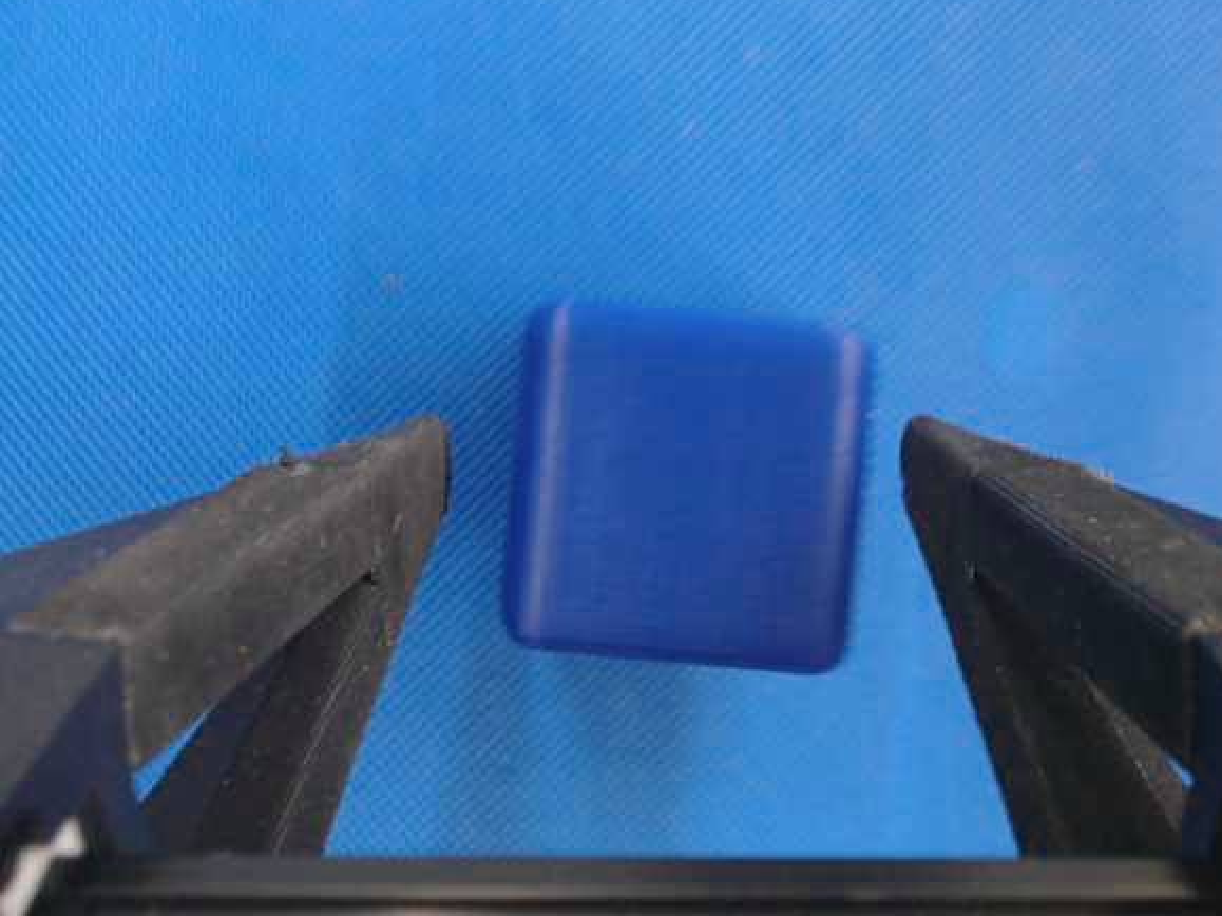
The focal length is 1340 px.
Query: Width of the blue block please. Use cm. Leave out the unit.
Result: 3.7
